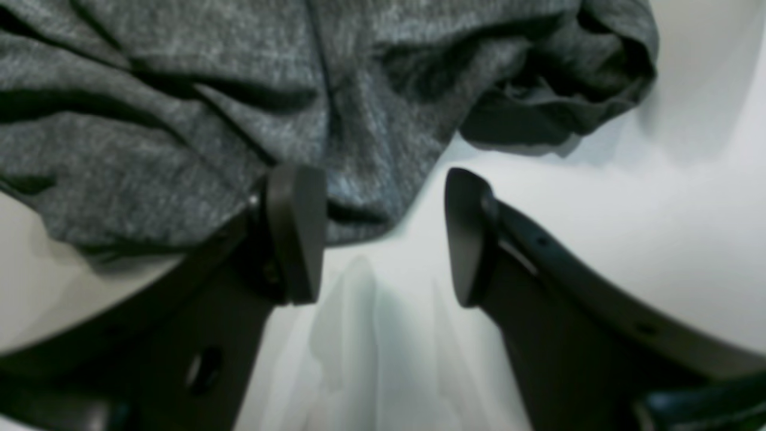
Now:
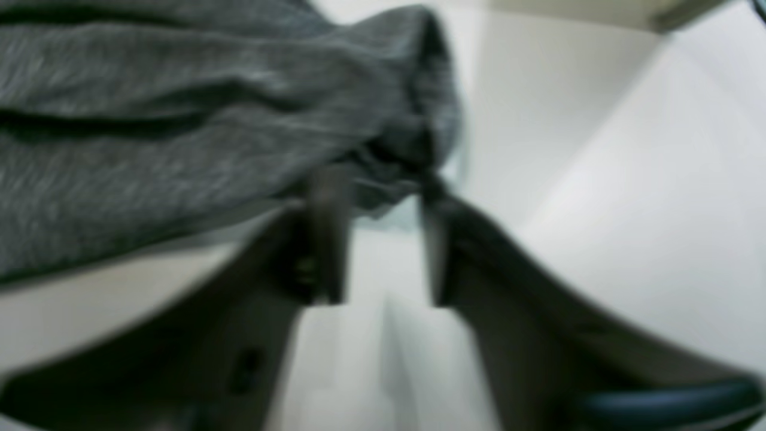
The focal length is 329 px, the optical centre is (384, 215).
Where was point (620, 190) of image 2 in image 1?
out of view
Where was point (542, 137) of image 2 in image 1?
[718, 49]
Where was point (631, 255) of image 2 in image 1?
out of view
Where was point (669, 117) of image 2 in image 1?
out of view
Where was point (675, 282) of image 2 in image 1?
out of view
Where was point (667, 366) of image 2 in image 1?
on the gripper
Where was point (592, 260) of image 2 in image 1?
out of view
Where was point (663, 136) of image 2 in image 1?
out of view
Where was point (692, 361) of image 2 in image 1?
on the gripper
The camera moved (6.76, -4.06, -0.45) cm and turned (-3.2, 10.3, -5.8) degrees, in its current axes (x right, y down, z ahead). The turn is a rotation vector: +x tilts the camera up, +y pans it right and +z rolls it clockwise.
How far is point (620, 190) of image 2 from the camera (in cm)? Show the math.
Same point in image 1: out of view, so can't triangulate
Depth by eye ≈ 25.5 cm
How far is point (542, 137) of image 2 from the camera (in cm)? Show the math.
Same point in image 1: (718, 49)
Lens distortion: too large to triangulate
Depth by eye ≈ 23.6 cm
